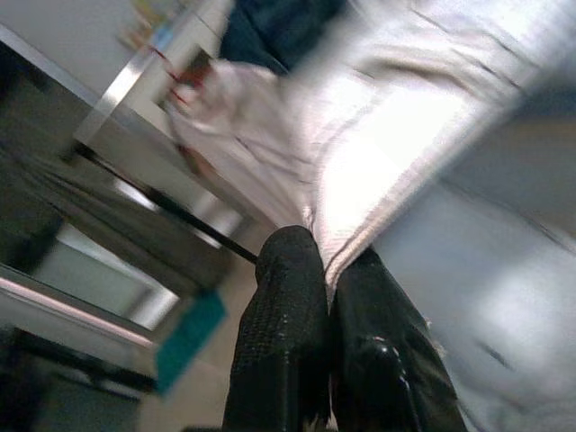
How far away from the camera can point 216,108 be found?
2.558ft

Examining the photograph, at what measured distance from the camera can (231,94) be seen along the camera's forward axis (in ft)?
2.408

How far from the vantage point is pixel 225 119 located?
2.598ft

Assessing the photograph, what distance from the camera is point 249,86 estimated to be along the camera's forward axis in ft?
2.333

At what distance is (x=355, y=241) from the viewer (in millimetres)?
71

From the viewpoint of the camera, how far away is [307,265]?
6.9cm

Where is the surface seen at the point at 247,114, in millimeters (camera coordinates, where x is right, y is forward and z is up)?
(-91, 768, 218)

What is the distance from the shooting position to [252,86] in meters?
0.710

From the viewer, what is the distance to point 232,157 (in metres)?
0.864

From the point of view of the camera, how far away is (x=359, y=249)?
0.069 m
